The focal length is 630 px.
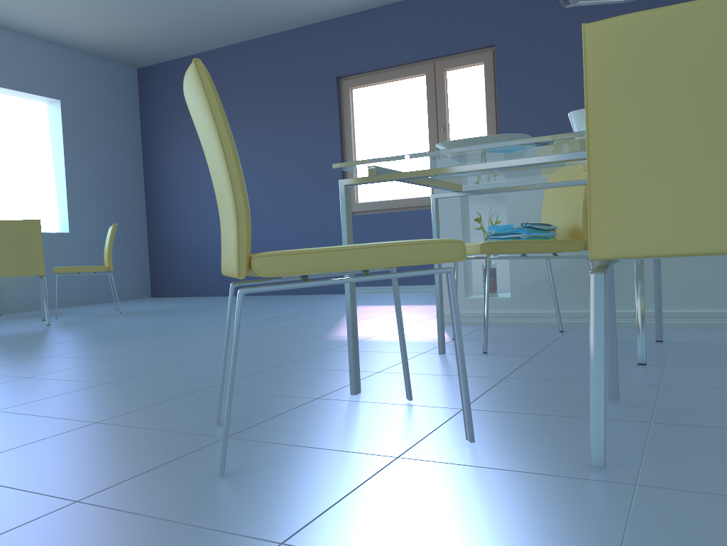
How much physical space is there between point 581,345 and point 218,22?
473 cm

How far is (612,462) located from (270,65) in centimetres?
567

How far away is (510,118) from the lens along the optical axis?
5001 millimetres

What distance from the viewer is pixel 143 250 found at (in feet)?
22.5

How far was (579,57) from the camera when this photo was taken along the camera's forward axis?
4.74m

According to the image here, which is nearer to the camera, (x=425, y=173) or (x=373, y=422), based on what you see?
(x=373, y=422)

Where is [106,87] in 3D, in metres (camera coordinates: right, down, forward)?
(-2.66, -1.91, 6.50)

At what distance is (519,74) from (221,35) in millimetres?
2852

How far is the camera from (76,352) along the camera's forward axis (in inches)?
107

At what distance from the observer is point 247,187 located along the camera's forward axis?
6.25m

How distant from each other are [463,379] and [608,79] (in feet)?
1.84

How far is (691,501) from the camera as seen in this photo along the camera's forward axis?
2.83 feet

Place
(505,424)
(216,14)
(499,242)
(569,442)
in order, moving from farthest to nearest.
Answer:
(216,14) > (499,242) > (505,424) > (569,442)

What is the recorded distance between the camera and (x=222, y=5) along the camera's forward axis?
5.28 meters

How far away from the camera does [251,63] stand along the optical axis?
6.15m

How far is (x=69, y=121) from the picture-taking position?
6.10 m

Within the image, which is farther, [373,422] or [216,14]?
[216,14]

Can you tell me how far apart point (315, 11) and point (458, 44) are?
1321mm

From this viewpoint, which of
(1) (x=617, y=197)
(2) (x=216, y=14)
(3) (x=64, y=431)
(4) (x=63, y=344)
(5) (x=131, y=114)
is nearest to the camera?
(1) (x=617, y=197)

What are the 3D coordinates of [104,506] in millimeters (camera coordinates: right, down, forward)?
(-393, 354, 955)

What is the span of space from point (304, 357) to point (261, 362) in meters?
0.15

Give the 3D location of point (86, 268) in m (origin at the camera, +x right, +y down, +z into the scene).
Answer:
(-2.10, -0.04, 4.78)

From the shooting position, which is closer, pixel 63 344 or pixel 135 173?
pixel 63 344
